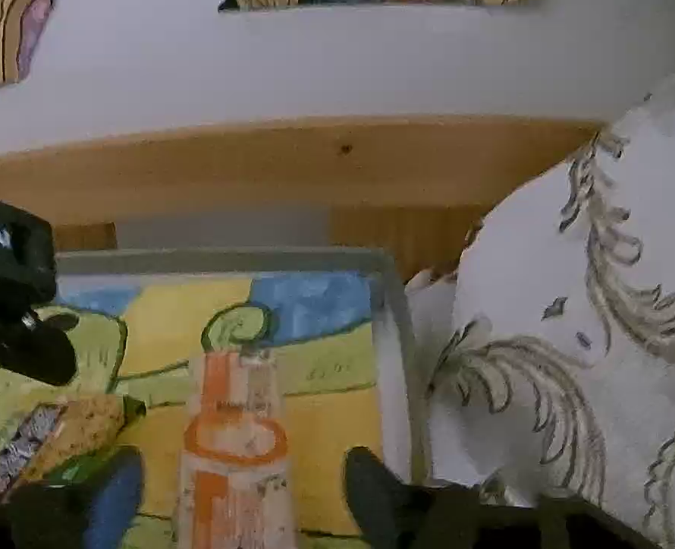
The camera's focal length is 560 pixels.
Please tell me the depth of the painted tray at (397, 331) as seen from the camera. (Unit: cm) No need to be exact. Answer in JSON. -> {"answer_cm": 25}
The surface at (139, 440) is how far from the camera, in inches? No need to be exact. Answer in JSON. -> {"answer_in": 8}
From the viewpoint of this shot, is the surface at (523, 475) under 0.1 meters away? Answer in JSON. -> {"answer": false}
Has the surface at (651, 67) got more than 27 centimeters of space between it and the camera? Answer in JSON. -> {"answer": true}
